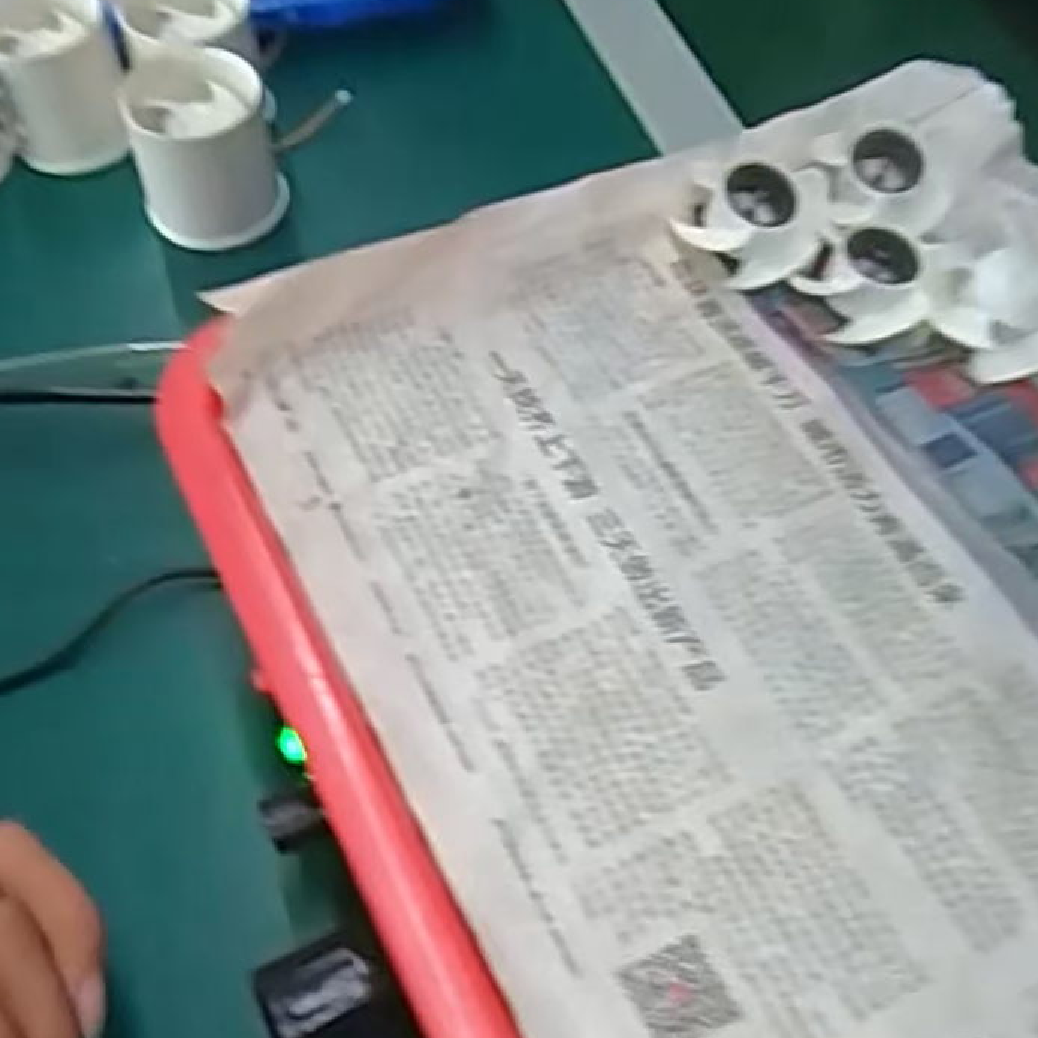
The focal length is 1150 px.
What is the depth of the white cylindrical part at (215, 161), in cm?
45.2
